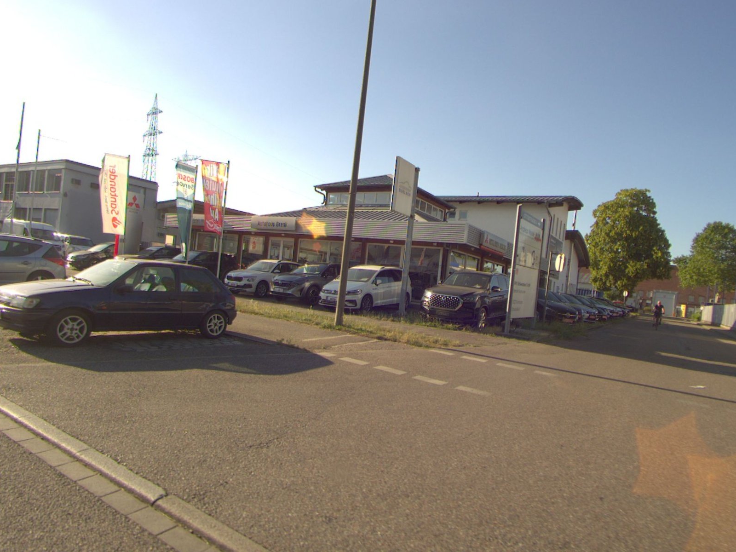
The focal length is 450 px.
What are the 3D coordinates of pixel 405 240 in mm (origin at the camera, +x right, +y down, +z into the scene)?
(1570, -1410, 18684)

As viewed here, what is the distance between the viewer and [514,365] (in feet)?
28.5

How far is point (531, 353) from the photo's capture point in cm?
1042

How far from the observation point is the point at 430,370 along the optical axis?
743 cm

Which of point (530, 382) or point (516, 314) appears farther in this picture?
point (516, 314)

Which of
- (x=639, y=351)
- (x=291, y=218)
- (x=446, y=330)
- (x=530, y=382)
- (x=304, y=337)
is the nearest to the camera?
(x=530, y=382)

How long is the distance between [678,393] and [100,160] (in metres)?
25.8

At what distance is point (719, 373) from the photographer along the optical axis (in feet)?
34.7

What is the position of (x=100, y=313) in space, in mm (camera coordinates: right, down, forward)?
(-4017, 552, 6901)

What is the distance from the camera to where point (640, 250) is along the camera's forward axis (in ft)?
177

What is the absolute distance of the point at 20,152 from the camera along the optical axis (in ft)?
103

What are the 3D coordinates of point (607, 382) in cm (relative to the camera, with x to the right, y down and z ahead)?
(424, 182, 788)

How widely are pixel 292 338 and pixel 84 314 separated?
337cm

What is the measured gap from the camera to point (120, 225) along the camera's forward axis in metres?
24.3

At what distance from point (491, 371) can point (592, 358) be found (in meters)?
4.22

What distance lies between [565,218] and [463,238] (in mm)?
25343

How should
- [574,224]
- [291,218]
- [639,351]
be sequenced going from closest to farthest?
[639,351], [291,218], [574,224]

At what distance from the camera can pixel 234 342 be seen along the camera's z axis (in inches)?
342

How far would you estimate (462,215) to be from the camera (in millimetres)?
37547

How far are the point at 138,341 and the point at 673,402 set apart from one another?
8.77 m

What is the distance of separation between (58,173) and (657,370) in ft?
143

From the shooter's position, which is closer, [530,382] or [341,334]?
[530,382]

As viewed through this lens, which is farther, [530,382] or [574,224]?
[574,224]
